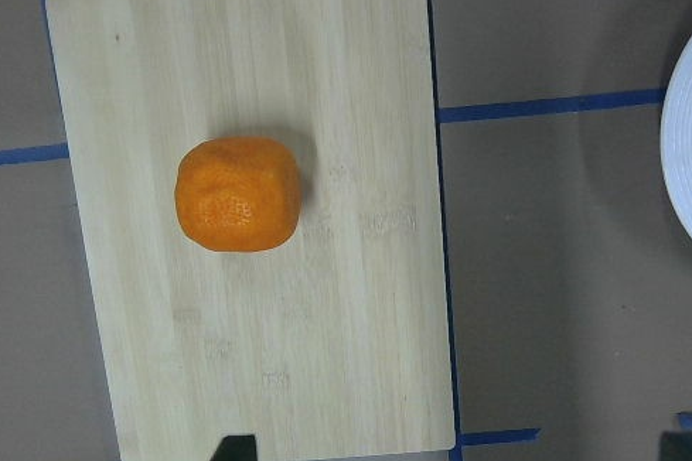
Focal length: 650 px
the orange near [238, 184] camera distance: 0.376m
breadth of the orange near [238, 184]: 0.073m
